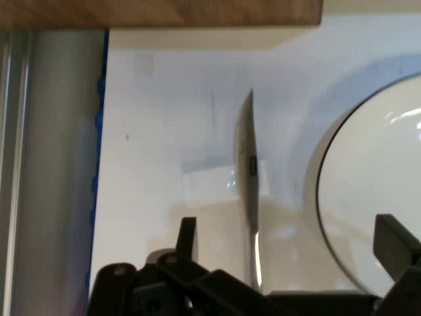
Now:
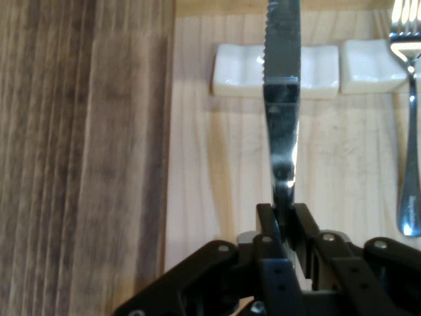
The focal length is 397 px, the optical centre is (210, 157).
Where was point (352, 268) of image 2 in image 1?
on the gripper
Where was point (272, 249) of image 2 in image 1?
on the gripper
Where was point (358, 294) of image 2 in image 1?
on the gripper
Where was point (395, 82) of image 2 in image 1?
out of view
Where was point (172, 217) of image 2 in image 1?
out of view
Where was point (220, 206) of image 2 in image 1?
out of view
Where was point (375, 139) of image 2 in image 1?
out of view
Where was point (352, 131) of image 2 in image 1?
out of view
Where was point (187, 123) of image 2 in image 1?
out of view
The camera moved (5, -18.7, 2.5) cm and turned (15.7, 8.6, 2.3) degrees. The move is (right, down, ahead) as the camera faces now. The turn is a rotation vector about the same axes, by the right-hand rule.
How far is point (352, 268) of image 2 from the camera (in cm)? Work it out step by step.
Match in image 1: it moves with the camera, so can't triangulate
Depth ≈ 11.0 cm
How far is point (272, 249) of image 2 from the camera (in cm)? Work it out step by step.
Match in image 1: it moves with the camera, so can't triangulate
Depth ≈ 13.1 cm
